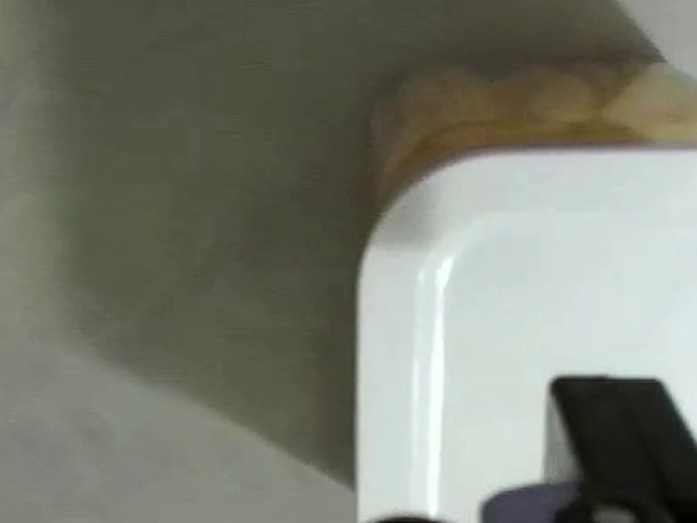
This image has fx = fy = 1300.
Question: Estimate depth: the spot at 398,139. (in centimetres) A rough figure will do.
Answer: 34

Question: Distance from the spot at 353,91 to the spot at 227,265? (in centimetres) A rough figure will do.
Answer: 6

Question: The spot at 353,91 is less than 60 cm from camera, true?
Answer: yes

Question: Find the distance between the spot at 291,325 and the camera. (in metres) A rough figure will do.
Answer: 0.39

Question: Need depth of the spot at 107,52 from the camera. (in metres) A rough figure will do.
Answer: 0.37

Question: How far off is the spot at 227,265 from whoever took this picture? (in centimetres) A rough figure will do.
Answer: 39

